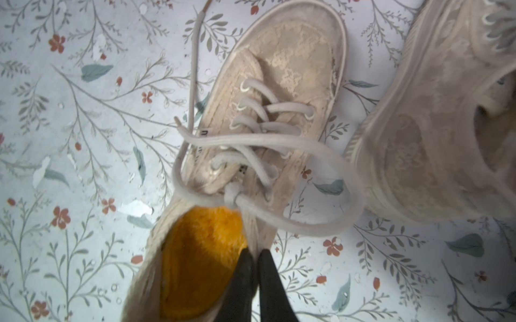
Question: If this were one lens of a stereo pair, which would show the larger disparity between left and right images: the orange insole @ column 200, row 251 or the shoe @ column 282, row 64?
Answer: the orange insole

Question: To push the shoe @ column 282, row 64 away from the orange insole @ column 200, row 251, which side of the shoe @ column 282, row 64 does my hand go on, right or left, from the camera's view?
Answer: left

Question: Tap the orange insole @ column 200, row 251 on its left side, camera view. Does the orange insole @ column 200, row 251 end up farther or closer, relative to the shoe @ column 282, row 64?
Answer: closer

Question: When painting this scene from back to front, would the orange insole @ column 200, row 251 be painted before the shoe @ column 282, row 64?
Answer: no

